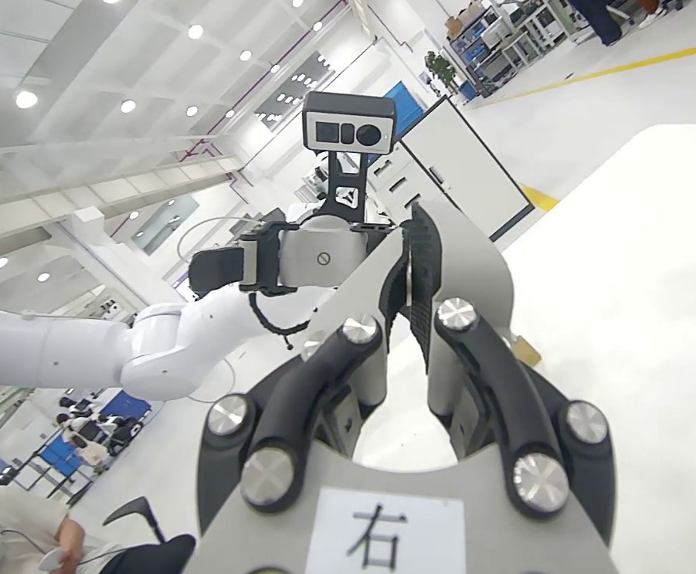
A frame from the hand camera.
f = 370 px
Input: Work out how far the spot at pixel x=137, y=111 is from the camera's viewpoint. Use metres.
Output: About 5.04m.
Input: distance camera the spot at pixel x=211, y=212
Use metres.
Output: About 6.44m.
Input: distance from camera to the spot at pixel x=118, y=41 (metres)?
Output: About 3.74m.
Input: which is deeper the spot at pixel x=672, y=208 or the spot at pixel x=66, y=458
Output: The spot at pixel x=66, y=458.
